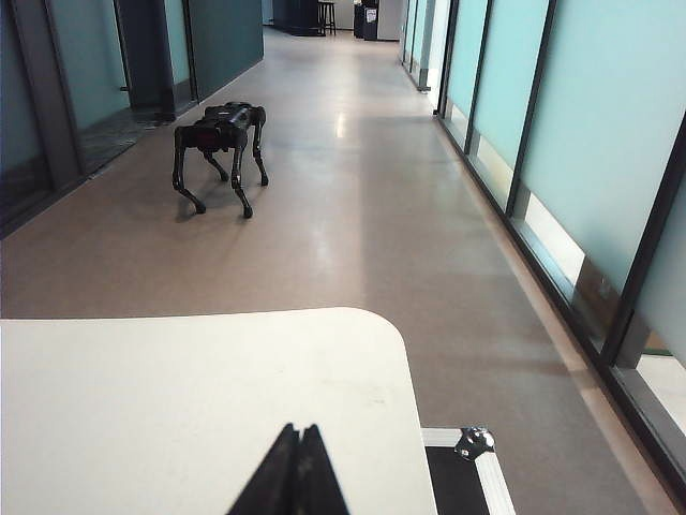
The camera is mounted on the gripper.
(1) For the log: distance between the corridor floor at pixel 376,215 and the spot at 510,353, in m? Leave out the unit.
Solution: 0.98
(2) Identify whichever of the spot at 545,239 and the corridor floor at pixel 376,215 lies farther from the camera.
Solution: corridor floor at pixel 376,215
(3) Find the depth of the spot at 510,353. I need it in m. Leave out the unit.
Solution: 1.41
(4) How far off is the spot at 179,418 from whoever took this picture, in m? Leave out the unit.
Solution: 0.30
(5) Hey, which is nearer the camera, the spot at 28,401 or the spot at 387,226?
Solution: spot at 28,401
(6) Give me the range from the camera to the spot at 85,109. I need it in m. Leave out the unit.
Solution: 2.39
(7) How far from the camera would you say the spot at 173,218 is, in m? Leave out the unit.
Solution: 2.10
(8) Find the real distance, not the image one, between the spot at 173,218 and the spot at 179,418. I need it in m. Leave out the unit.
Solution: 1.93
